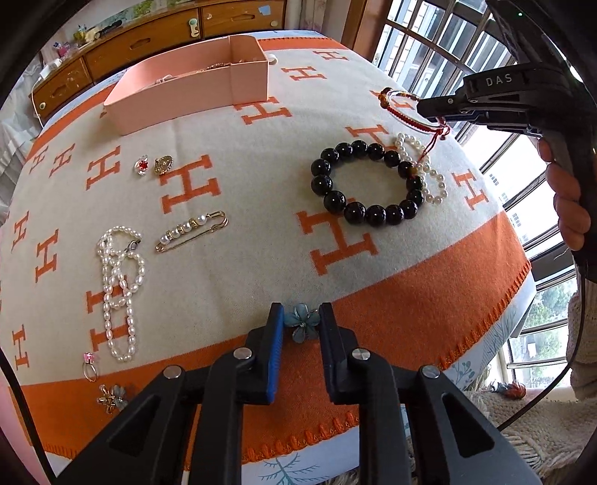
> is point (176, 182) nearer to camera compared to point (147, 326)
Nope.
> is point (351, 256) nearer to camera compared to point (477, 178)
Yep.
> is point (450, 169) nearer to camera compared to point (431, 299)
Nope.
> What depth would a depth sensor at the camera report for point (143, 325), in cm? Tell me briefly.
The depth is 11.7 cm.
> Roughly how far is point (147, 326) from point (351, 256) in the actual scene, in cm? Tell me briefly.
Somewhere around 14.1 cm.
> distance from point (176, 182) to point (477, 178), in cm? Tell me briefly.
31.1 cm
